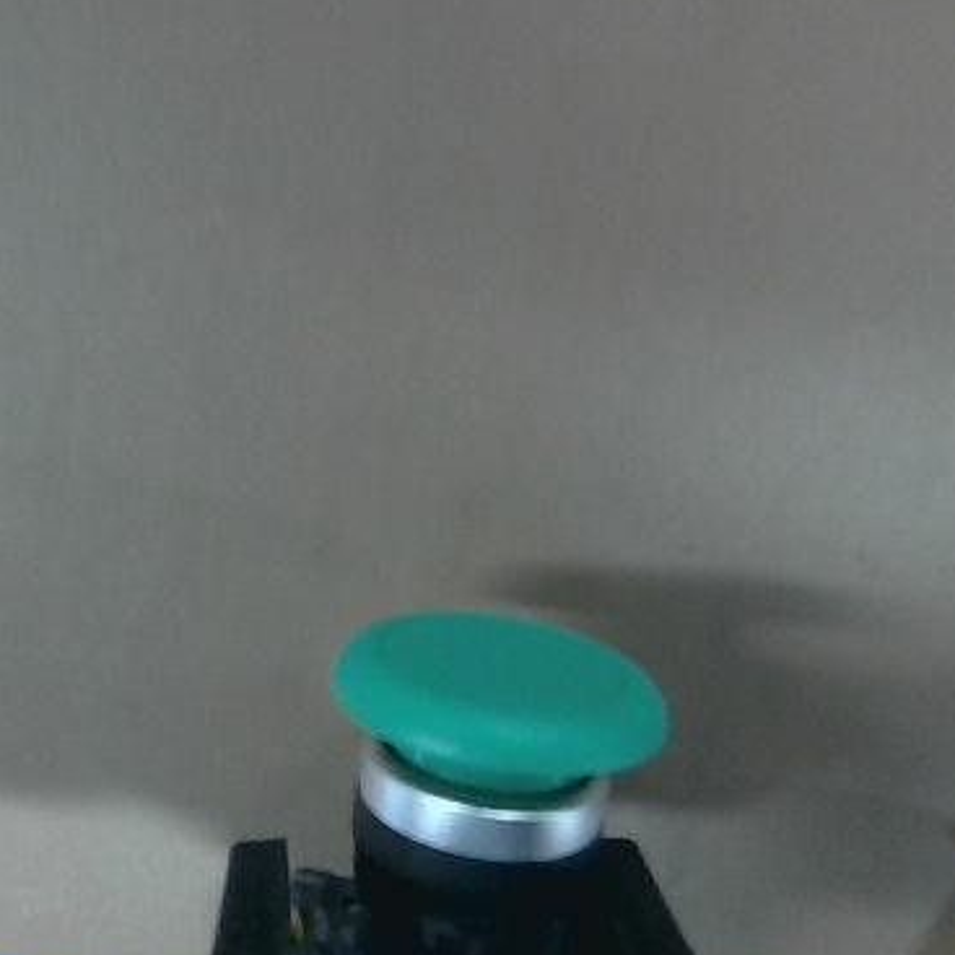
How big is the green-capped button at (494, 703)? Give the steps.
Real size ≈ 4.0 cm
Edges: (338, 703), (663, 703)
Apparent size = 663 − 338 = 325 px
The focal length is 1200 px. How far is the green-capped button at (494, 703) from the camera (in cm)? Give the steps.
Depth = focal length × real size / apparent size = 1200 × 4.0 / 325 = 14.8 cm
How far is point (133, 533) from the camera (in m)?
0.19
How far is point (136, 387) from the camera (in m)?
0.18
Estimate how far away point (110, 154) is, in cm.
17.9
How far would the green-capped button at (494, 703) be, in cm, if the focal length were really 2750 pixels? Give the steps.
Depth = focal length × real size / apparent size = 2750 × 4.0 / 325 = 33.8 cm
